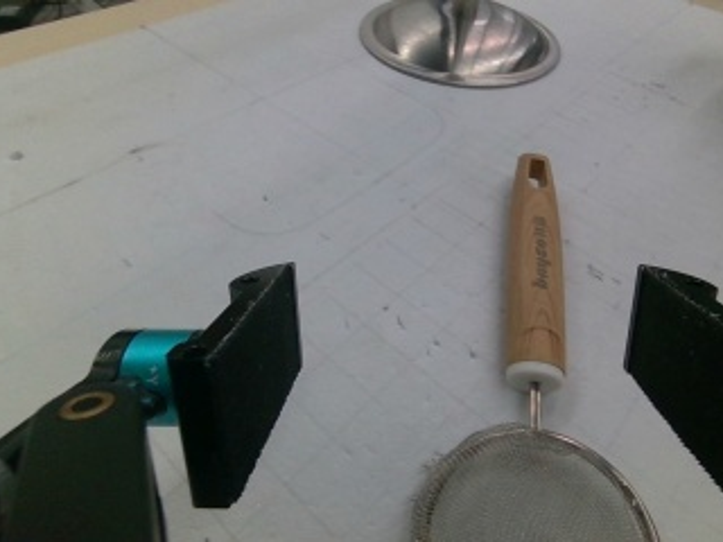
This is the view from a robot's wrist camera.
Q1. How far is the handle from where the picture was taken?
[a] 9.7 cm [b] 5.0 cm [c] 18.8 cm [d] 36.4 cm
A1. [c] 18.8 cm

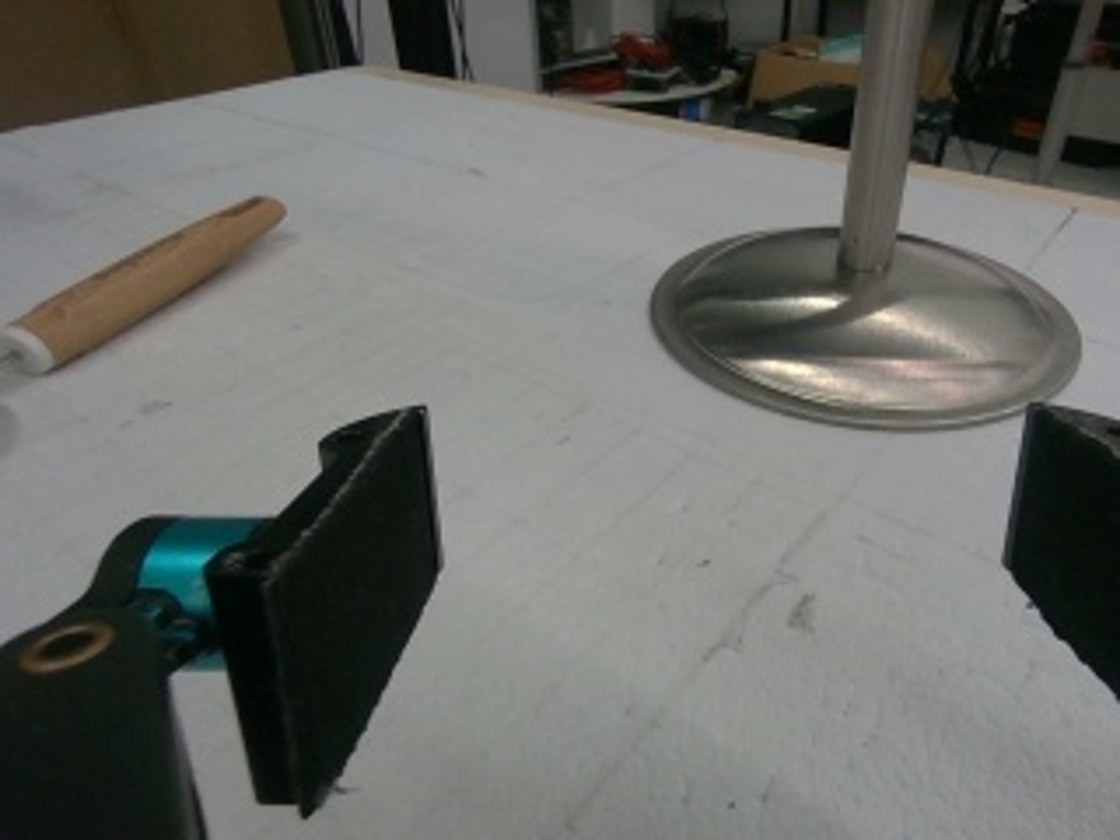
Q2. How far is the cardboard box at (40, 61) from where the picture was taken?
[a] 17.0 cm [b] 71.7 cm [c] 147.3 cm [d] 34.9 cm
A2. [c] 147.3 cm

